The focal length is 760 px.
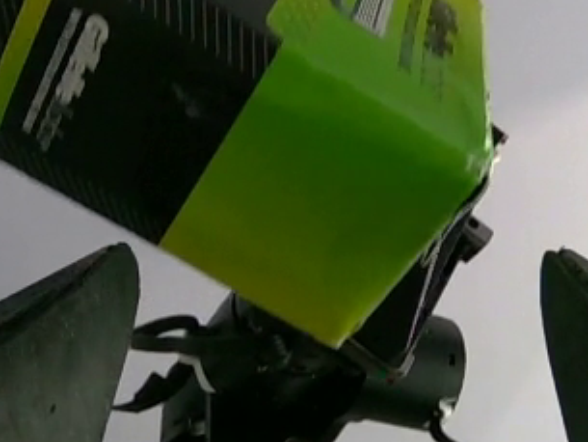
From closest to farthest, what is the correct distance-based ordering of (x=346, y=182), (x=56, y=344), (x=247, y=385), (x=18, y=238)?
(x=56, y=344), (x=346, y=182), (x=247, y=385), (x=18, y=238)

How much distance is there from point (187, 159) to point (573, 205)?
83.4 centimetres

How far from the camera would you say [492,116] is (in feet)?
2.777

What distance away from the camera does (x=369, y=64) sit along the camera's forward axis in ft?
0.454

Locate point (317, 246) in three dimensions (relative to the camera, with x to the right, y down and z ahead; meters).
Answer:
(0.005, 0.005, 0.145)

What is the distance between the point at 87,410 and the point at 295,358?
19.7cm

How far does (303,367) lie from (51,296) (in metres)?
0.219

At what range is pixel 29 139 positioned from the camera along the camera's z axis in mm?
144

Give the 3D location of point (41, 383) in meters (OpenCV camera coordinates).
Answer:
(-0.035, 0.022, 0.110)

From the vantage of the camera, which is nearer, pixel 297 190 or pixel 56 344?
pixel 56 344

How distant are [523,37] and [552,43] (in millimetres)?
38

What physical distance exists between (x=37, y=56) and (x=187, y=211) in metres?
0.038

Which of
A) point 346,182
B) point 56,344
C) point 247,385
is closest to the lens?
point 56,344

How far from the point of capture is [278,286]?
152mm

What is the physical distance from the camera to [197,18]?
0.127 metres

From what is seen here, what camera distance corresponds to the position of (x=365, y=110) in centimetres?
13.0

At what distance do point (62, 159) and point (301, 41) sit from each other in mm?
50

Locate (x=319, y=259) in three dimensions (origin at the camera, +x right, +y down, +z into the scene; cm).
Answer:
(0.5, 0.7, 14.6)

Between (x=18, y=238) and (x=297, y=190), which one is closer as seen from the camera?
(x=297, y=190)

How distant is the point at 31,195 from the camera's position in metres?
0.762

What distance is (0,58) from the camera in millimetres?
136

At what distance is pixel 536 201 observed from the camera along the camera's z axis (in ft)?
2.889

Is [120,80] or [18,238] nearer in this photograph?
[120,80]
